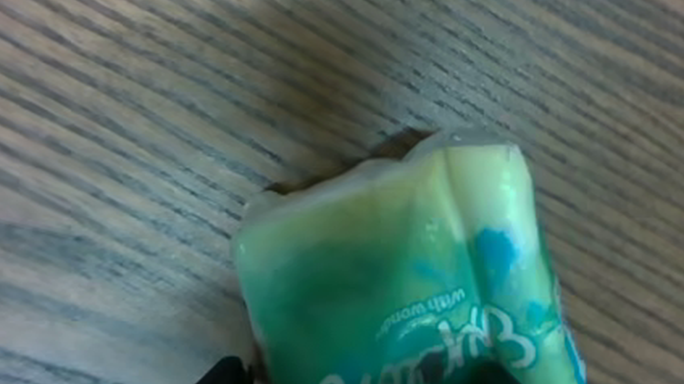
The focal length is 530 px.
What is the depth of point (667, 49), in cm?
10.5
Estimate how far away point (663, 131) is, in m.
0.11
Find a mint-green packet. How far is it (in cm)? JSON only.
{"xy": [397, 273], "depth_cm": 8.1}
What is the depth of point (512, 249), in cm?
8.3
